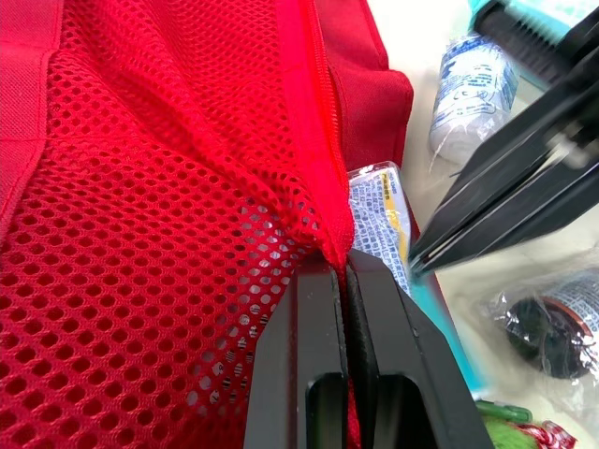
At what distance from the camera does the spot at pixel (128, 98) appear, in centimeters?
13.0 cm.
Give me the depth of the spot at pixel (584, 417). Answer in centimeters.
14.2 cm.
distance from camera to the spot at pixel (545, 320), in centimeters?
14.1 cm.
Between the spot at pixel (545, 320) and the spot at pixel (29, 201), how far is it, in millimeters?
178 mm.
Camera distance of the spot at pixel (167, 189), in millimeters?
111 mm.
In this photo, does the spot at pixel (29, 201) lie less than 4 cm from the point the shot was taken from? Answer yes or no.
No.
